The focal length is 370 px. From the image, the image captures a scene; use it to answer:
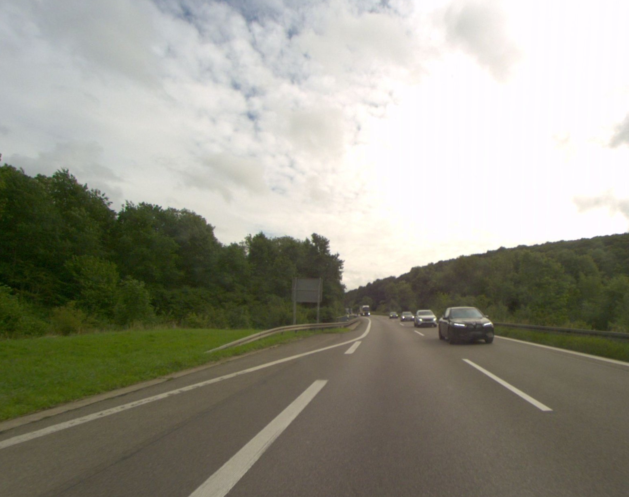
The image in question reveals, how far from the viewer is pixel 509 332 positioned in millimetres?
18153

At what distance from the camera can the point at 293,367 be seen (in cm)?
1137

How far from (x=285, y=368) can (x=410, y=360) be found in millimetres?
3917

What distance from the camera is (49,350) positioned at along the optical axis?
49.7 feet

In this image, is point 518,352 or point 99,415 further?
point 518,352

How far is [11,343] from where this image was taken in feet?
52.8

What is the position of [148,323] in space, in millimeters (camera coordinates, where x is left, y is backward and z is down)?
(10435, -26423, 5105)

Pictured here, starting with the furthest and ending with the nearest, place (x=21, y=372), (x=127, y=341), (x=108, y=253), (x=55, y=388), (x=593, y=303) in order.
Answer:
(x=593, y=303)
(x=108, y=253)
(x=127, y=341)
(x=21, y=372)
(x=55, y=388)

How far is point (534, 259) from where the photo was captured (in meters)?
67.9

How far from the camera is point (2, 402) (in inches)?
292

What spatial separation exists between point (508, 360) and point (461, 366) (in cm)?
180

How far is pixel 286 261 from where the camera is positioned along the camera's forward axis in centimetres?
6216

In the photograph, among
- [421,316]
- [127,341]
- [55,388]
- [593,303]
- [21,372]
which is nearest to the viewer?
[55,388]

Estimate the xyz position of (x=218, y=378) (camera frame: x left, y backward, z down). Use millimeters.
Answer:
(2418, -9913, 3417)

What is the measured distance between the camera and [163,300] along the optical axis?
50866 millimetres

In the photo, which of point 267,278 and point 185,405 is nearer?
point 185,405

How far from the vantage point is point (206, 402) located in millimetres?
7320

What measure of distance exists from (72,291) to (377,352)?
40.1 metres

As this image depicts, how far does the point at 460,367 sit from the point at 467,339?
934 centimetres

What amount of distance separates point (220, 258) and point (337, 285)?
23479 mm

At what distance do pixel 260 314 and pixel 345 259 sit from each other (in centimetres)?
2700

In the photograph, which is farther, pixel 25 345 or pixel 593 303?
pixel 593 303

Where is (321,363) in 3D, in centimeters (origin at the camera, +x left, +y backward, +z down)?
(-27, -1198, 379)
